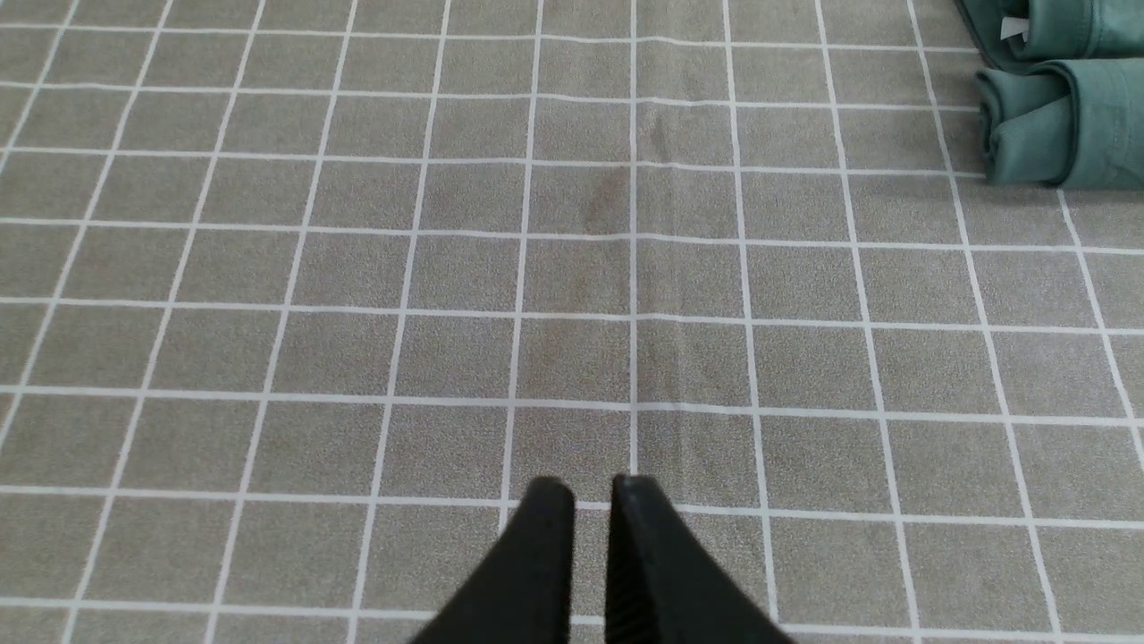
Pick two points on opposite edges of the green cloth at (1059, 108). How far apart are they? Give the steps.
Physical span ≈ 5.2 cm
Endpoints: (1059, 61), (1059, 186)
Apparent span = 186 − 61 = 125 px
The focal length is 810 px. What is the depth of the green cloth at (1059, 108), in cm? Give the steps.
Depth = focal length × physical span / apparent span = 810 × 5.2 / 125 = 33.7 cm
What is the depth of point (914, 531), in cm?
28.6
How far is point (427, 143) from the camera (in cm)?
36.8
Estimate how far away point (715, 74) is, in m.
0.39
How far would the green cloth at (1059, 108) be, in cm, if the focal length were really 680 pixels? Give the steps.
Depth = focal length × physical span / apparent span = 680 × 5.2 / 125 = 28.3 cm
